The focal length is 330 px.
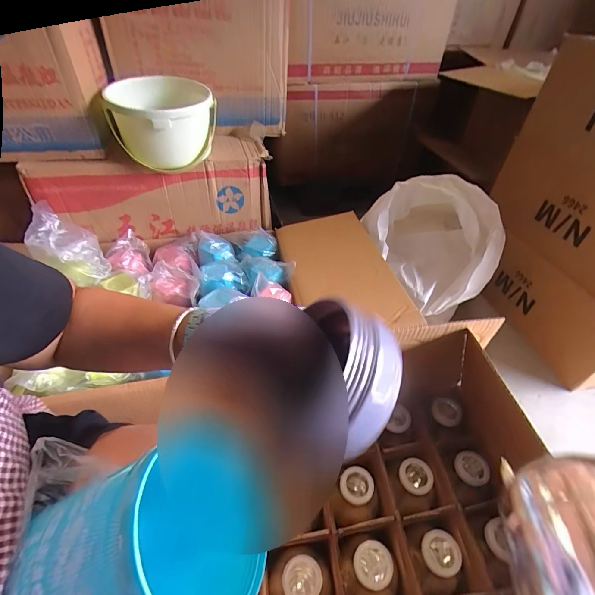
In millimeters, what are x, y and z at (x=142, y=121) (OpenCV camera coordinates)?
(-323, -366, 685)

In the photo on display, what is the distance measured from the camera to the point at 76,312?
0.357 metres

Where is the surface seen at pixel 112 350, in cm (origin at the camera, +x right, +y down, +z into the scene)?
(-18.5, 5.3, 33.0)

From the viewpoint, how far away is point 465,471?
562 millimetres

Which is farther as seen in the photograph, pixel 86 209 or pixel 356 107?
pixel 356 107

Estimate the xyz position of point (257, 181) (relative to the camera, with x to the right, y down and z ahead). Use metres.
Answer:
(-0.106, -0.307, 0.869)

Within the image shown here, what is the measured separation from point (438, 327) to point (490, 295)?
2.604ft

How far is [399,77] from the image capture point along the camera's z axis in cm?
118.5

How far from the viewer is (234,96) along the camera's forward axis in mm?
899

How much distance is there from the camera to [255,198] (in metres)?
0.899

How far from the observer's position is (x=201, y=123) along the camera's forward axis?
73.7cm

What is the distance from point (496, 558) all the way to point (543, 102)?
1.103 metres

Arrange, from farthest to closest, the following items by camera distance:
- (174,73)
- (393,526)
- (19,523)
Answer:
(174,73)
(393,526)
(19,523)

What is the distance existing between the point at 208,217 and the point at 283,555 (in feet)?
2.497

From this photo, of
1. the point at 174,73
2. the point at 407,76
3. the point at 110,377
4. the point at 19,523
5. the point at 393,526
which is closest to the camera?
the point at 19,523

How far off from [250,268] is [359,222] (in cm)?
32.7

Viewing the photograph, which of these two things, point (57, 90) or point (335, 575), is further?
point (57, 90)

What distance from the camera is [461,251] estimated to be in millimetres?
969

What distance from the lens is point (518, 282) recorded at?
1.054 meters

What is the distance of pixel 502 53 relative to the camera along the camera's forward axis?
1.395 m

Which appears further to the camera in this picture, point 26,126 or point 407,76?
point 407,76

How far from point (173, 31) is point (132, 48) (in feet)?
0.341

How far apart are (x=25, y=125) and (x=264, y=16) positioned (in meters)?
0.618
